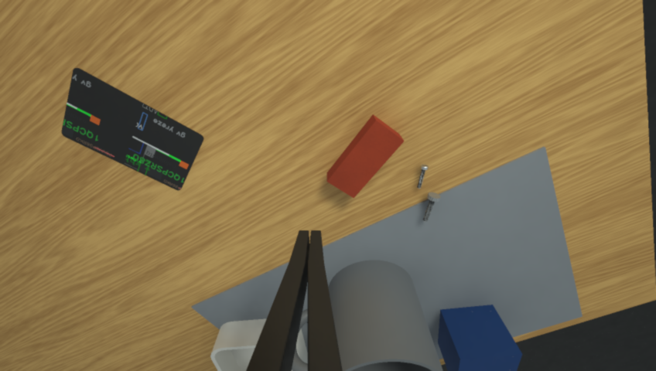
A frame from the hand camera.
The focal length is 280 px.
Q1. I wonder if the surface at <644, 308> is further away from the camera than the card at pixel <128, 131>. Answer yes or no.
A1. yes

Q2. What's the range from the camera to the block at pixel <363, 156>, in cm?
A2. 19.1 cm

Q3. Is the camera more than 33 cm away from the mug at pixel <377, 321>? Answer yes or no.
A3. no

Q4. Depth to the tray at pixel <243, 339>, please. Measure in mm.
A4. 279 mm

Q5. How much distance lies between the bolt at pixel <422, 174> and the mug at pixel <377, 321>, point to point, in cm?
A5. 11.3 cm

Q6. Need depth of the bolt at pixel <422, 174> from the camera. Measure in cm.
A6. 21.0 cm

